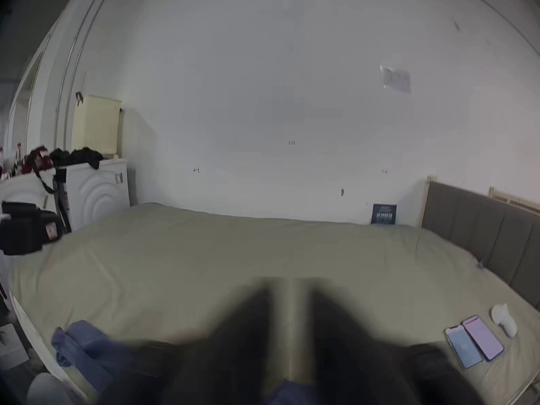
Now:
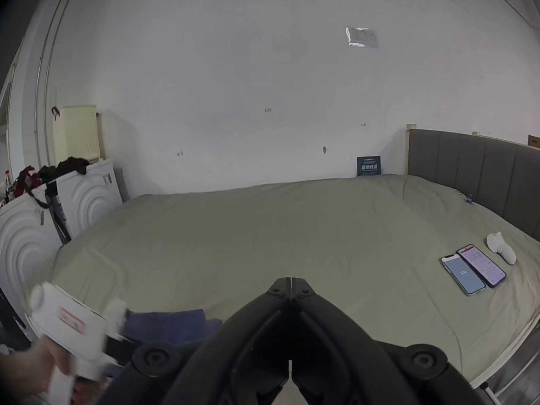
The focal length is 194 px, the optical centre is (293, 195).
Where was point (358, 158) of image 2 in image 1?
[375, 205]
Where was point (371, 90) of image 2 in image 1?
[397, 137]
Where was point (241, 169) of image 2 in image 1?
[255, 197]
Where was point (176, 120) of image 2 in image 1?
[198, 135]
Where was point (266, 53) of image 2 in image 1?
[299, 83]
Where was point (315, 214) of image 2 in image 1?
[325, 263]
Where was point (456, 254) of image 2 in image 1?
[460, 325]
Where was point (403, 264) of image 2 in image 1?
[408, 332]
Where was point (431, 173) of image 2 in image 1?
[446, 230]
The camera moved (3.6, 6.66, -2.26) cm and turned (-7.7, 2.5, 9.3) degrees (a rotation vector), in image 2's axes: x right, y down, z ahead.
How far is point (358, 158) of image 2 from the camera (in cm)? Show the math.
In image 1: (375, 205)
Lens distortion: small
With the camera's turn undone = (375, 205) rotated by (7.7, -2.5, -9.3) degrees = (364, 166)
Parallax in y = 166 − 158 = 8 px, too small to triangulate
Depth ≈ 124.5 cm
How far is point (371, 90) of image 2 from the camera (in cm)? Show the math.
In image 1: (397, 137)
Lens distortion: too large to triangulate
Depth ≈ 109.7 cm
